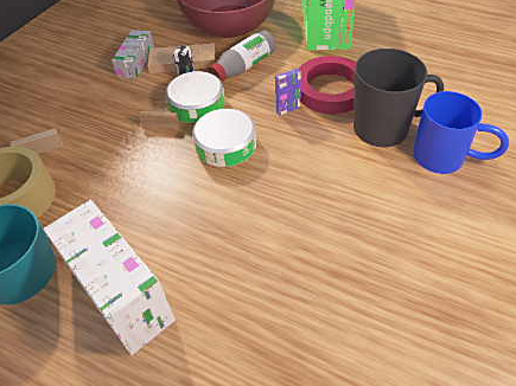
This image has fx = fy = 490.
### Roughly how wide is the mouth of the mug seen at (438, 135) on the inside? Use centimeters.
approximately 7 cm

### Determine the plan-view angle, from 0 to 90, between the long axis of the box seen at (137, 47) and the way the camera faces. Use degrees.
approximately 16°

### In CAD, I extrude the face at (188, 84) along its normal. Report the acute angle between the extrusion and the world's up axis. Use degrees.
approximately 0°

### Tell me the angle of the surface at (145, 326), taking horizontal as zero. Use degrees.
approximately 90°

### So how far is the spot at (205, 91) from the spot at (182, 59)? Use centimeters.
approximately 8 cm

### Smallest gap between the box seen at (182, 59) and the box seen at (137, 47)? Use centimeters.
approximately 7 cm

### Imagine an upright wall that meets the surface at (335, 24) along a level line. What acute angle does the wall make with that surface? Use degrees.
approximately 0°

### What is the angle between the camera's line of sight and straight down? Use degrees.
approximately 38°

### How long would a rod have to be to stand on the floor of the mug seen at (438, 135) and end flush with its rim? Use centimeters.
approximately 8 cm

